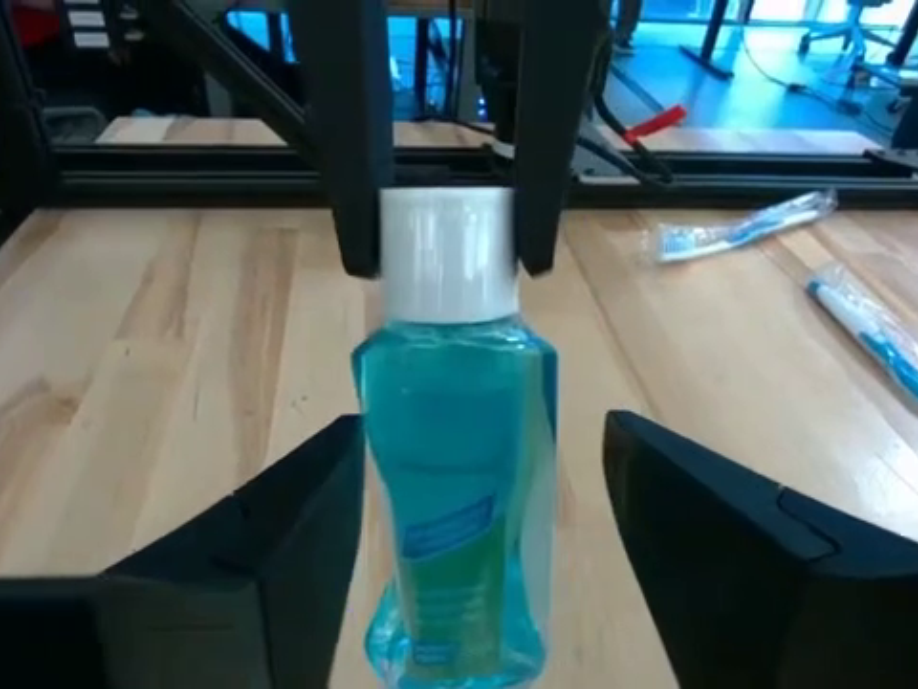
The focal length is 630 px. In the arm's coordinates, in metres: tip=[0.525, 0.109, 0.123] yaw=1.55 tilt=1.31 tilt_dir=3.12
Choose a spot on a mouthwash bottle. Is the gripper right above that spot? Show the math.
Mouthwash bottle: at (456, 477)
Going straight down, the gripper lands at: (498, 445)
Offset right in the image ≈ -0.008 m
Offset up in the image ≈ -0.008 m
Image right, in the arm's axes = (cos(yaw), sin(yaw)) = (cos(1.55), sin(1.55)) = (0.021, 1.000)
Image up, in the arm's axes = (-sin(yaw), cos(yaw)) = (-1.000, 0.021)
Move = offset right × image right + offset up × image up = -0.008 × (0.021, 1.000) + (-0.008) × (-1.000, 0.021) = (0.008, -0.008) m
Target = tip + move = (0.525, 0.109) + (0.008, -0.008) = (0.533, 0.101) m
Distance to move = √(0.008² + (-0.008)²) = 0.011 m
Lined up (within 0.02 m)? 0.011 < 0.02, so yes
